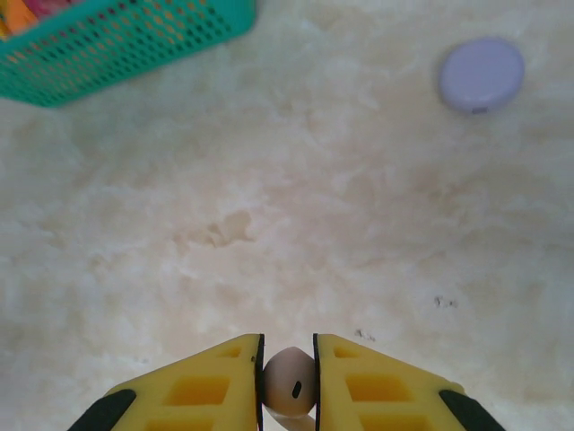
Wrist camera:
Q: Estimate the true distance between the round lilac disc at (482, 74) and the spot at pixel (166, 42). Roughly is fine.
A: About 26 centimetres, straight-line.
Q: Straight-line distance, the pale pink earbud at (289, 389) to the spot at pixel (278, 267)? Roughly is fine.
A: Somewhere around 18 centimetres.
Q: How far into the scene is the round lilac disc at (482, 74), counting from the camera? Roughly is fine.
A: It's about 22 centimetres away.
Q: Kindly provide the distance between the spot at pixel (465, 92) and the spot at pixel (34, 41). Roughly is fine.
A: ~32 centimetres
Q: Estimate how far from the lens the pale pink earbud at (289, 389) is. Roughly is fine.
A: Roughly 8 centimetres.
Q: The spot at pixel (36, 340) and the spot at pixel (359, 126): distance? Roughly is fine.
A: About 36 centimetres apart.
